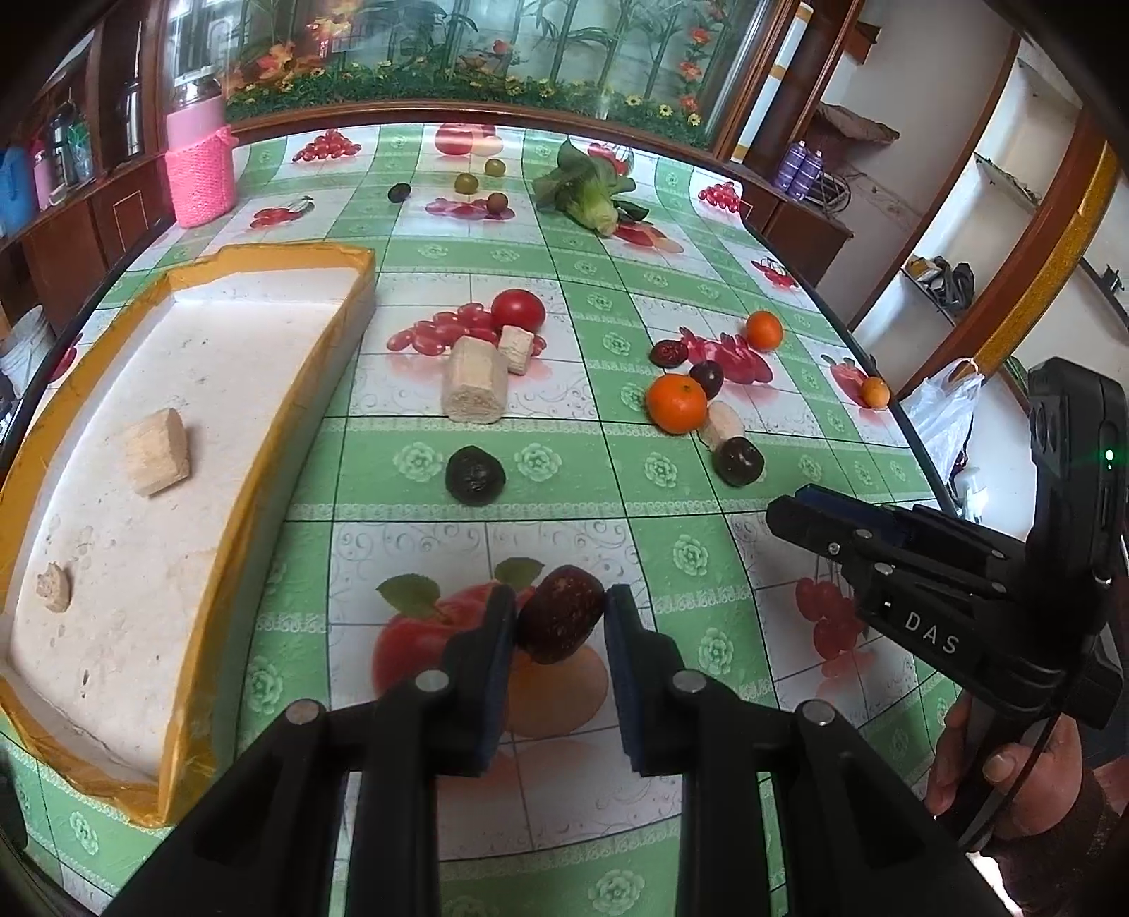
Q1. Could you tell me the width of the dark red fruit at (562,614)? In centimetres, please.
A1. About 2.8 cm.

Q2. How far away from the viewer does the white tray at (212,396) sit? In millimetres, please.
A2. Its depth is about 182 mm.

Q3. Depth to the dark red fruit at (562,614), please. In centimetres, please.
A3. 11.1 cm or so.

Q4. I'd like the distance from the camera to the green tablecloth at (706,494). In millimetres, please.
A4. It's about 227 mm away.

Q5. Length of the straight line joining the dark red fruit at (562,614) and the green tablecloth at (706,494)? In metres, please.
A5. approx 0.144 m

